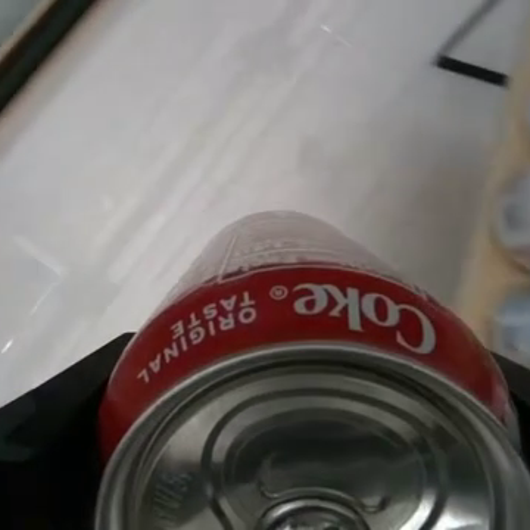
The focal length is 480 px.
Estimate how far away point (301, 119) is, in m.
0.420
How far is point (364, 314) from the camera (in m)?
0.064
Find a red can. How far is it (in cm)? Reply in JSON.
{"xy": [302, 370], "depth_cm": 6.3}
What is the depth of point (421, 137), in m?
0.426
